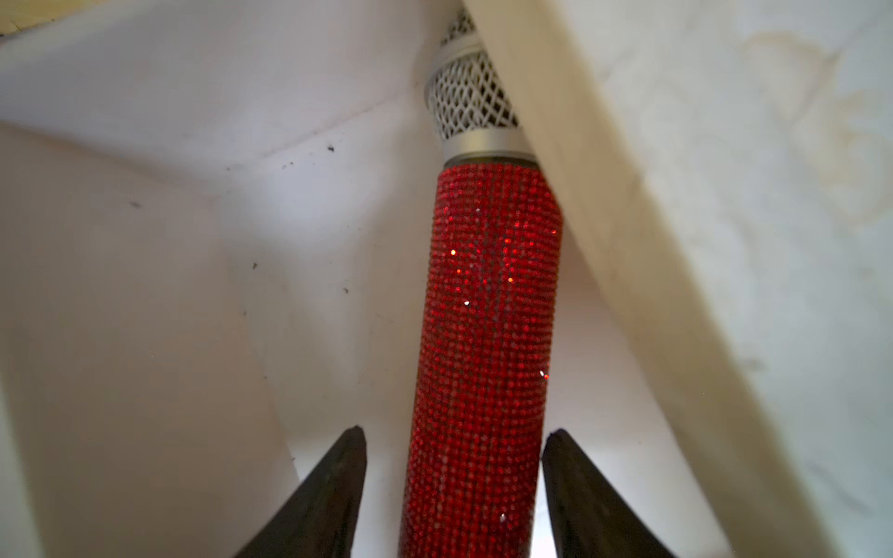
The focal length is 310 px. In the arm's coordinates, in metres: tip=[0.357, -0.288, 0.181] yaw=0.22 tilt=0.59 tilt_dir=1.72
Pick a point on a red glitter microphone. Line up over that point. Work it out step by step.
Red glitter microphone: pixel (472, 468)
Spot straight below the gripper: (449, 447)
Gap right in the image: about 0.005 m
Gap up in the image: about 0.001 m
Image right, in the arm's axes = (cos(yaw), sin(yaw)) = (cos(0.22), sin(0.22)) = (0.976, 0.218)
Image up, in the arm's axes = (-sin(yaw), cos(yaw)) = (-0.218, 0.976)
Move = gap right * image right + gap up * image up = 0.005 * (0.976, 0.218) + 0.001 * (-0.218, 0.976) = (0.005, 0.002) m
Target = tip + move = (0.357, -0.288) + (0.005, 0.002) = (0.362, -0.286) m
Length of the move = sqrt(0.005^2 + 0.002^2) = 0.005 m
Lined up to begin with (within 0.02 m)? 0.005 < 0.02, so yes
